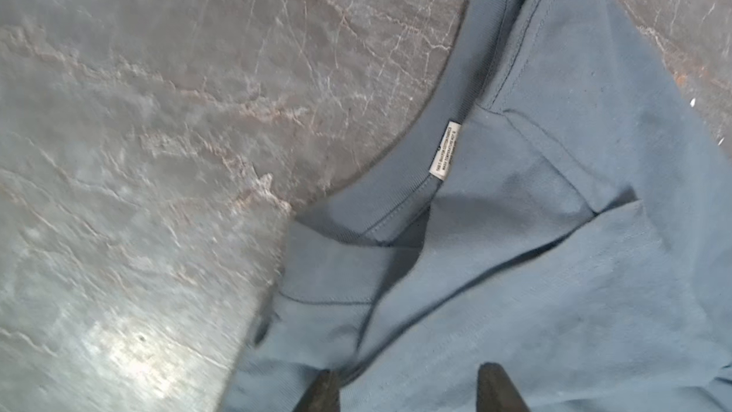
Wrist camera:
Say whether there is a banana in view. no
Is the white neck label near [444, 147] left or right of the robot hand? right
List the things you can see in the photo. gripper fingers, blue-grey garment, small label, grey cracked surface
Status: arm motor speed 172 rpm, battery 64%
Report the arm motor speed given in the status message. 172 rpm
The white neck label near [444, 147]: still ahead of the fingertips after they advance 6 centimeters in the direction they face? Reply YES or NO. YES
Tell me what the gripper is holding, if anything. nothing
